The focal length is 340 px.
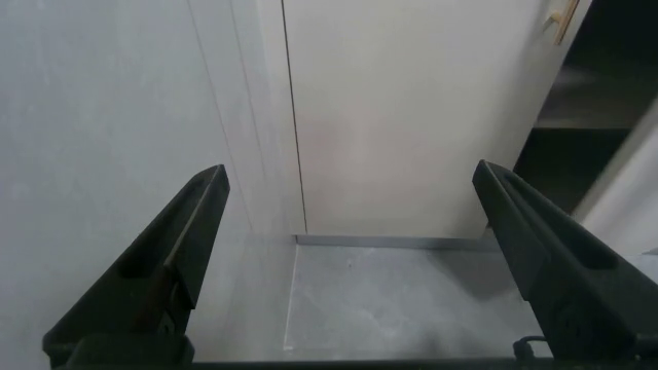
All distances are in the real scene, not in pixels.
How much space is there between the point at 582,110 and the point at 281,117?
49.0 centimetres

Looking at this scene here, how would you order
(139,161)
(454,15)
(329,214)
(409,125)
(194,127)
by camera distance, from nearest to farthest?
(139,161) < (194,127) < (454,15) < (409,125) < (329,214)

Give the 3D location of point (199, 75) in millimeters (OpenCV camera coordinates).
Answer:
(-97, -86, 250)

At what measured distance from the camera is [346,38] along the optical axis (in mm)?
456

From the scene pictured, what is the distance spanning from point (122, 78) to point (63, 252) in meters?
0.089

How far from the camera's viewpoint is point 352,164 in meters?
0.618

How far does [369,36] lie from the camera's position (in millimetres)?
453

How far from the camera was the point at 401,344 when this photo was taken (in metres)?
0.697

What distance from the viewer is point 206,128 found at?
265 mm

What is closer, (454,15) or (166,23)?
(166,23)

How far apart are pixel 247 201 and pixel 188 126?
162 millimetres

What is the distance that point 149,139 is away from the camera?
7.68 inches

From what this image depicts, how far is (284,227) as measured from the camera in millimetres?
652

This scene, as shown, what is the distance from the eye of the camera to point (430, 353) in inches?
27.33

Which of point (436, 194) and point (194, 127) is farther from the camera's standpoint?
point (436, 194)

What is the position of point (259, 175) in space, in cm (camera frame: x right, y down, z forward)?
(-9.0, -1.8, 43.6)

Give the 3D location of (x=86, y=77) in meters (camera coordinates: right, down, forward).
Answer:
(-0.108, -0.050, 0.148)

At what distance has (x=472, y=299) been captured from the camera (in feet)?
2.519

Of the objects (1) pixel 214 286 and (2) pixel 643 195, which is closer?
(1) pixel 214 286

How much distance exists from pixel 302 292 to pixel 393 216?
0.276 metres

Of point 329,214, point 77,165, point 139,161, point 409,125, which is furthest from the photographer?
point 329,214

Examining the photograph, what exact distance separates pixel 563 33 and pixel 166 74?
0.488 meters

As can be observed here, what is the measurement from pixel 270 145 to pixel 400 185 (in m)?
0.275
